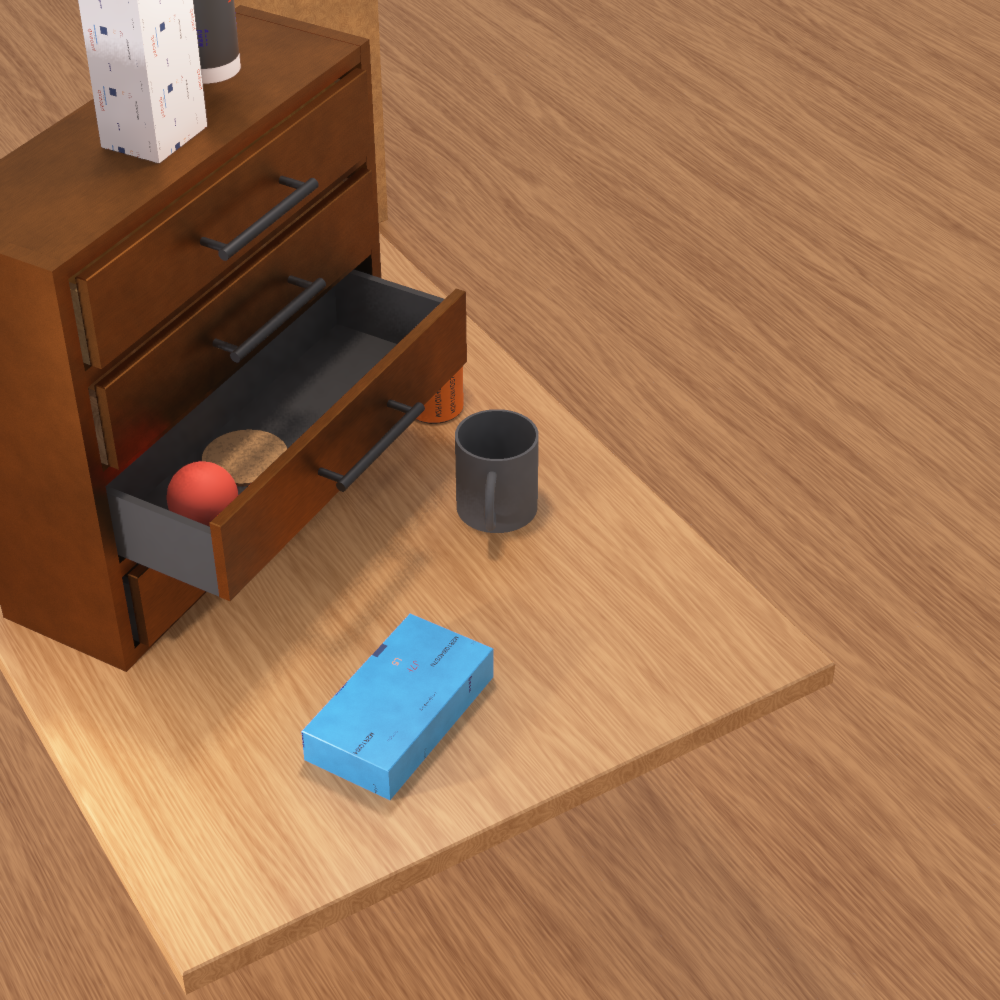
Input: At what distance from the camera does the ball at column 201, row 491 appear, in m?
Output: Around 1.71 metres
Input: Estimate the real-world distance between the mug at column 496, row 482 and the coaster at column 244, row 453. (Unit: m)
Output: Around 0.26 metres
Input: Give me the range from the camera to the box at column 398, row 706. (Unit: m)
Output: Around 1.71 metres
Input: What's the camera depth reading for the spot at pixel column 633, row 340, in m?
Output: Around 3.38 metres
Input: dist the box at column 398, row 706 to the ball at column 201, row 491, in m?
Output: Around 0.27 metres
